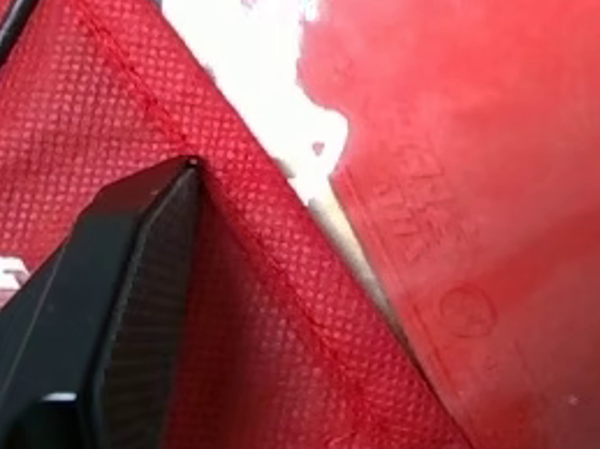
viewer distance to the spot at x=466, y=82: 5.4 inches
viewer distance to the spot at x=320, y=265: 5.4 inches
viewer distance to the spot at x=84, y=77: 5.6 inches
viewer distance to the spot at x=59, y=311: 3.7 inches
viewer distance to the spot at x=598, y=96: 5.4 inches
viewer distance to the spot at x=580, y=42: 5.4 inches
